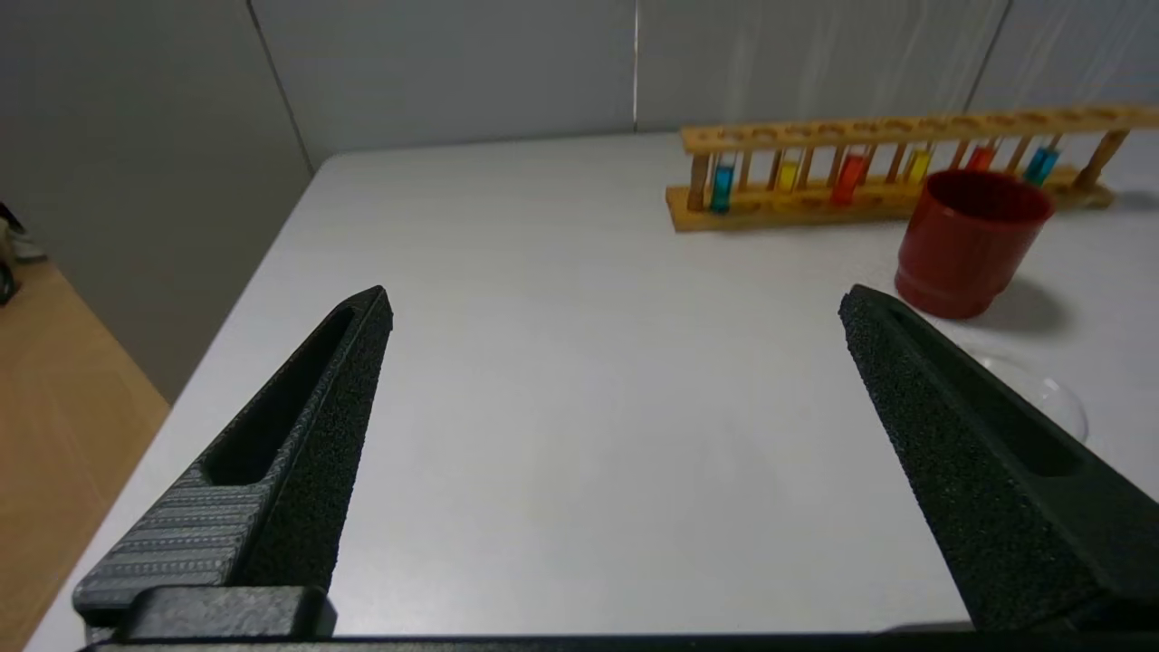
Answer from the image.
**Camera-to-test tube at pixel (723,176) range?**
The test tube at pixel (723,176) sits about 51.8 centimeters away.

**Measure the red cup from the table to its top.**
It stands 8.6 centimeters high.

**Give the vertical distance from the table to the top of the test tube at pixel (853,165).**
It reaches 5.1 centimeters.

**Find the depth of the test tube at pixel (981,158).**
Approximately 51.9 centimeters.

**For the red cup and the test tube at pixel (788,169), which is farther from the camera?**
The test tube sits farther back.

